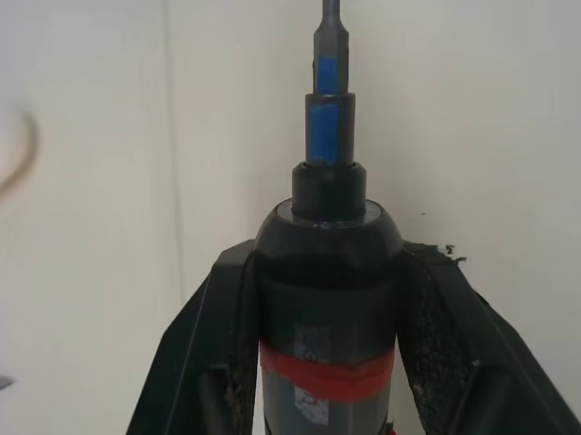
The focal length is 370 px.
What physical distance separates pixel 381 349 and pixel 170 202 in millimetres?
172

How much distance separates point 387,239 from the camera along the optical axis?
0.258 feet

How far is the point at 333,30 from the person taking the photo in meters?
0.07

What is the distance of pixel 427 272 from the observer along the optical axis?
0.07 metres

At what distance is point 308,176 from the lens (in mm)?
78

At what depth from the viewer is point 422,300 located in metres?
0.07

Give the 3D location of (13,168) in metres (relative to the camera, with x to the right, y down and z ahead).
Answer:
(-0.207, -0.037, 0.276)

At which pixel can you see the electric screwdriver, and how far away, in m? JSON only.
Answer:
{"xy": [327, 301], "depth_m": 0.075}

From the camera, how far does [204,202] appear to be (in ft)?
0.69

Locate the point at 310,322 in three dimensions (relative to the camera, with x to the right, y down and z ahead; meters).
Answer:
(0.004, 0.022, 0.077)

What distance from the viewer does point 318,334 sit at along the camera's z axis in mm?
77

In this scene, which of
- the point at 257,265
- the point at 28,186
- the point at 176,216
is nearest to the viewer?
the point at 257,265

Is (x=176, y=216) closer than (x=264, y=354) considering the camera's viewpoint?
No

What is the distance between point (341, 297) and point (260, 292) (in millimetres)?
19

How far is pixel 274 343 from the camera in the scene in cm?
8.4

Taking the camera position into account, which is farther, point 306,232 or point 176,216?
point 176,216

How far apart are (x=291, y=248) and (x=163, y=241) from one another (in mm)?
162

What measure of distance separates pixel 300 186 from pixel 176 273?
0.502 ft
